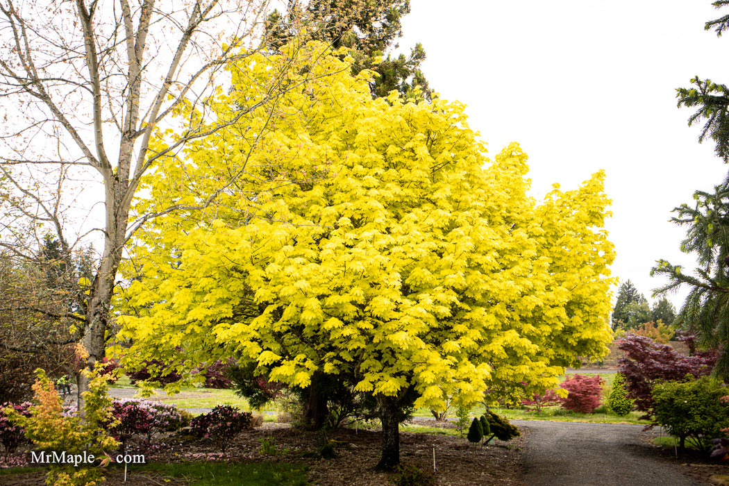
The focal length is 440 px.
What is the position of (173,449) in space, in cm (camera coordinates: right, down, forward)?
(-466, 505, 1088)

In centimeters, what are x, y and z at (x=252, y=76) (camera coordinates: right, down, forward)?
(-262, -389, 1041)

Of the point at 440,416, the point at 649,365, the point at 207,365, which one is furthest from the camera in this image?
the point at 440,416

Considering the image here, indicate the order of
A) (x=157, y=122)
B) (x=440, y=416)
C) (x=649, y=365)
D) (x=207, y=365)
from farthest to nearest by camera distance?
(x=440, y=416) → (x=649, y=365) → (x=207, y=365) → (x=157, y=122)

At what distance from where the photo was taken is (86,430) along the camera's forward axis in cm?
593

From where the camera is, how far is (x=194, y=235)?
307 inches

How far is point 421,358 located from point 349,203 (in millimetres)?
2992

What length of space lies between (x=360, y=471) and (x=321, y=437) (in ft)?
5.40

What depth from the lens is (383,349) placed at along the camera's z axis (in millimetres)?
8180

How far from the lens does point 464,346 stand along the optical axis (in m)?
8.09

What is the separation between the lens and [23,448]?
990cm

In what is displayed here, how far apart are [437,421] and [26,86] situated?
59.8ft

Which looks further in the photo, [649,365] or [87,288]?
[649,365]

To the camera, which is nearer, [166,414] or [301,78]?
[301,78]

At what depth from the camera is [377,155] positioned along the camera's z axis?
887cm

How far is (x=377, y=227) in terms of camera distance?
26.7 feet

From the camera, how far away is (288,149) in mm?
8023

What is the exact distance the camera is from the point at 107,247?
280 inches

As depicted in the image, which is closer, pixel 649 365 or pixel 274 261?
pixel 274 261

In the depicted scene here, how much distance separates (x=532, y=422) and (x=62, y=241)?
732 inches

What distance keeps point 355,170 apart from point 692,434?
10942 mm

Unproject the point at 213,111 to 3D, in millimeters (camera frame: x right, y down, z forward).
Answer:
(-3231, -2815, 9516)

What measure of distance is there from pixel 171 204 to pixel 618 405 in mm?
20302
